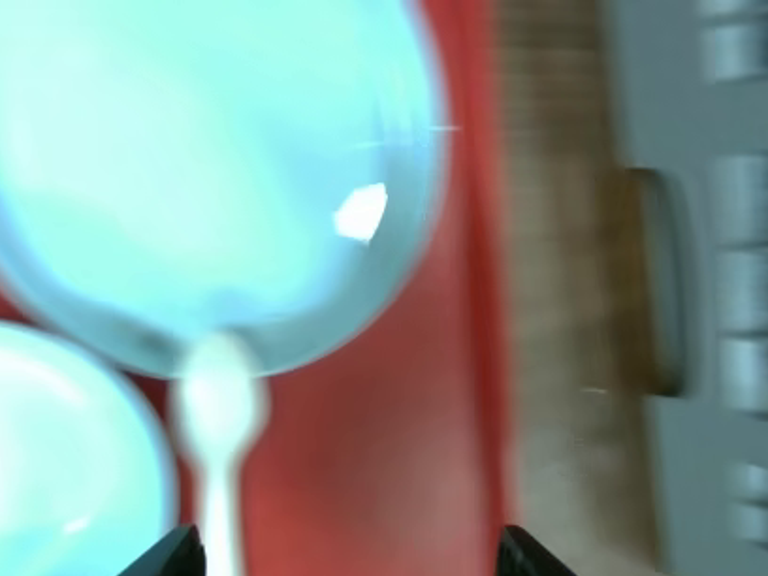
Input: How far are the fingers' ends from the spoon? Roughly is fine. Spell it out.
Output: Thirteen centimetres.
Input: Given the gripper's current pointing direction, how far ahead of the fingertips is the red tray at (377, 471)? Roughly is fine. Spell it out.
Output: Seventeen centimetres.
Input: Which way, and how far, should the hand shift sideways to be centered on the red tray? Roughly is fine. Spell it out.
Output: Right: one centimetre.
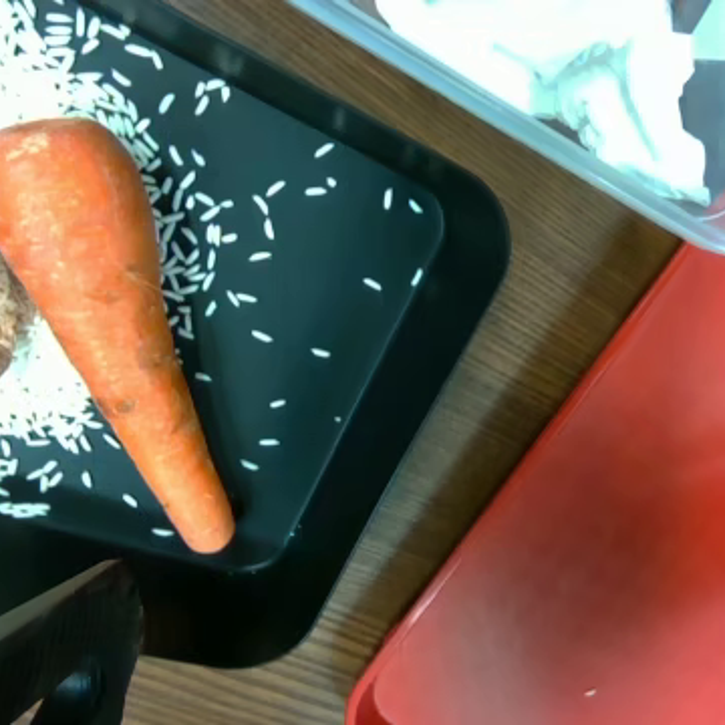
Input: How far are the fingers' ends from the carrot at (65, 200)? Roughly is fine. Spell it out.
Output: Fourteen centimetres.
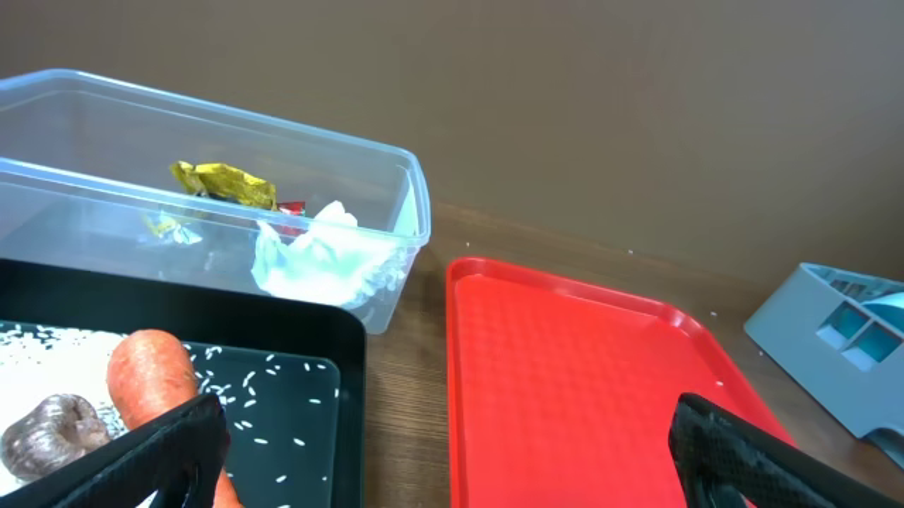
Input: How far are the fingers' ends from the carrot? Roughly is fine. Spell it out.
Output: Twenty centimetres.
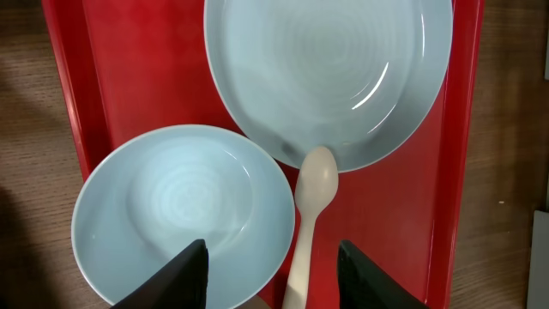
Input: How far are the fingers' ends from the spoon at (317, 178)? Roughly is fine. Spell it out.
Output: Ten centimetres.
